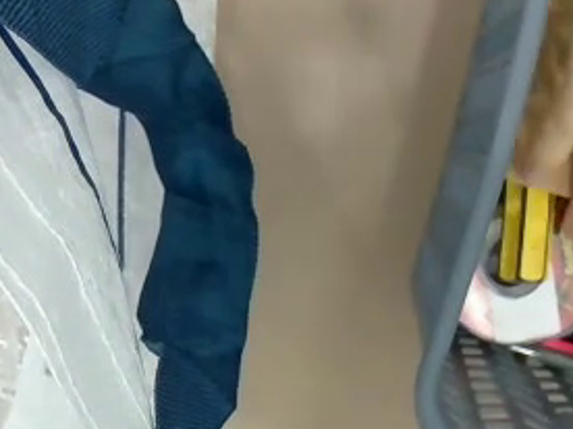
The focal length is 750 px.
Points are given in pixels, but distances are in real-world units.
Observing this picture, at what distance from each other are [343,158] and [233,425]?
135 mm

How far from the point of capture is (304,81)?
332 mm

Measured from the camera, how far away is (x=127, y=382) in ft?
0.407

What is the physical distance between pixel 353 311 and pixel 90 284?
22.7cm

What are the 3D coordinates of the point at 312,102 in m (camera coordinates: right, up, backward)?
(0.012, 0.050, -0.333)

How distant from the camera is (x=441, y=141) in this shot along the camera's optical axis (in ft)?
1.086

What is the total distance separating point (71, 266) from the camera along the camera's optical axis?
4.74 inches

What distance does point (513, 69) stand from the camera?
0.661 feet

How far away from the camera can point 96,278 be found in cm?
12.5

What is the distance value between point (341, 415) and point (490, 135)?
177 millimetres

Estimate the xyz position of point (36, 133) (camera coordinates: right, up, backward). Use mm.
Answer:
(-42, 15, -124)

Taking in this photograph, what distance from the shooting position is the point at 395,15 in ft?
1.076

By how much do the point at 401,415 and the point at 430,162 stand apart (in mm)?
117

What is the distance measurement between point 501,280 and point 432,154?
0.064 metres

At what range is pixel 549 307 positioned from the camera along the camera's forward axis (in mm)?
312

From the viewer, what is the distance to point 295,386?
0.341 metres

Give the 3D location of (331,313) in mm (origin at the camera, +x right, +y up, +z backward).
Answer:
(21, -45, -338)
